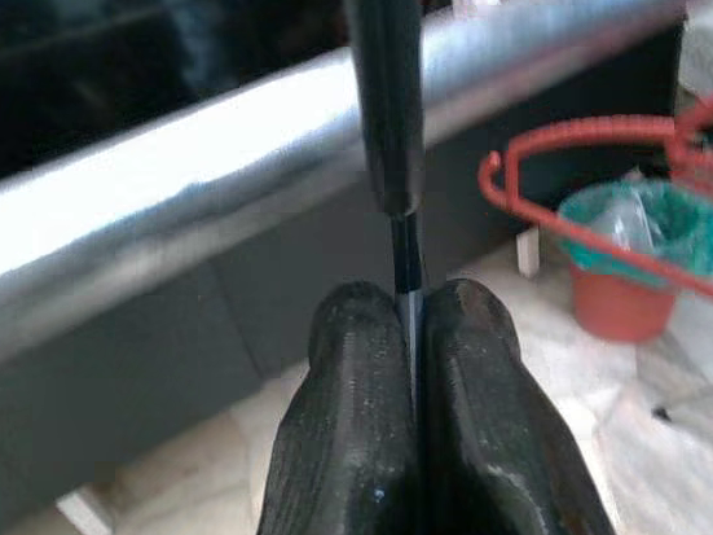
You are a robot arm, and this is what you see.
How far back from the lens is point x=660, y=363, in cm? Number only.
Answer:
100
How far back from the lens is point x=228, y=311, in cm? Number only.
Answer:
82
How far back from the lens is point x=576, y=346, in cm? Number only.
Answer:
109
How far back from the lens is point x=633, y=219, in cm? Number only.
Answer:
100
How far back from the lens is point x=246, y=500, in cm? Number only.
Answer:
95
How far back from the lens is point x=252, y=378, in cm? Number only.
Answer:
88
Depth of point x=630, y=227 from the viewer, in cm? Number only.
Answer:
99
